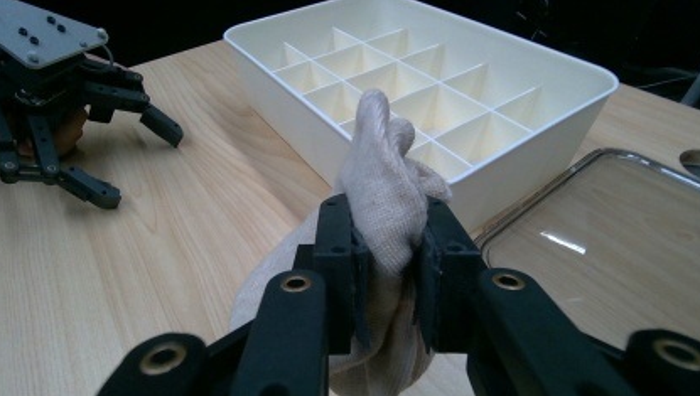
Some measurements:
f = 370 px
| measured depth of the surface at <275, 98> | 11.9 inches |
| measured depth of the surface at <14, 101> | 10.5 inches |
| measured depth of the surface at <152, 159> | 13.5 inches |
